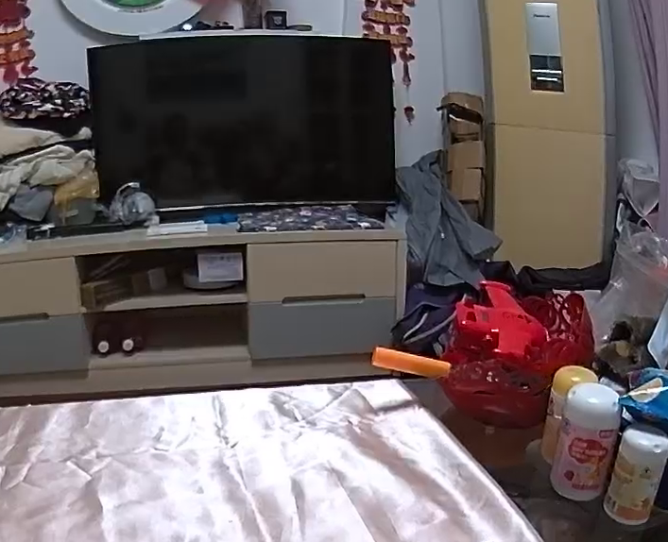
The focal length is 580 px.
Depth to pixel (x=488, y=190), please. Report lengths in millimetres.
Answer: 2050mm
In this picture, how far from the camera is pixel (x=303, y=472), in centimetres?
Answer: 54.3cm
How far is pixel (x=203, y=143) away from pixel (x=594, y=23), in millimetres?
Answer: 1449mm
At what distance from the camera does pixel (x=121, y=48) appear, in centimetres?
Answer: 187.5cm
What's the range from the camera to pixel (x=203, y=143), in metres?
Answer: 1.981m
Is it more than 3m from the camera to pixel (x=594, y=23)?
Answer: no
